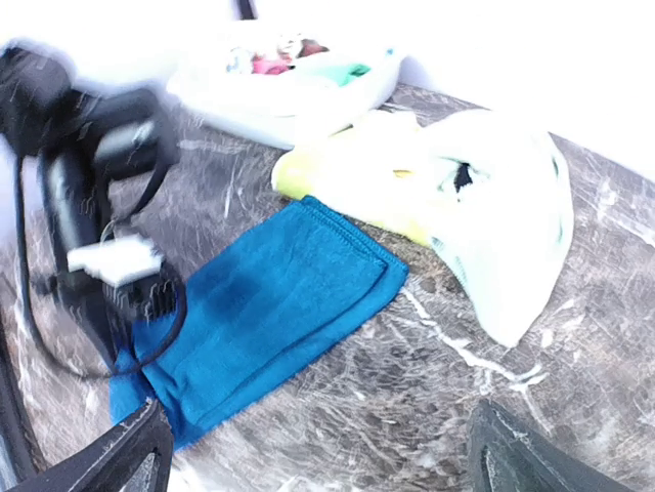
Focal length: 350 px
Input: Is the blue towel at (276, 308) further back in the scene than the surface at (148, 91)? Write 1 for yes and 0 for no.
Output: 1
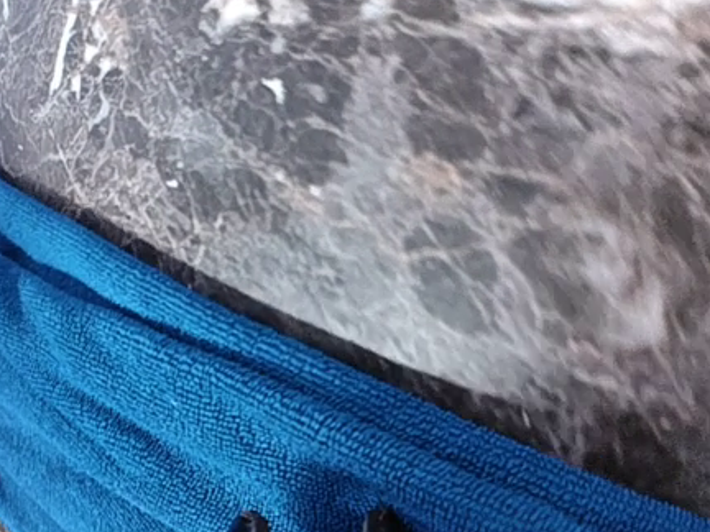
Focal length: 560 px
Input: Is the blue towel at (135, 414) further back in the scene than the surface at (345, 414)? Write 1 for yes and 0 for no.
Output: 1
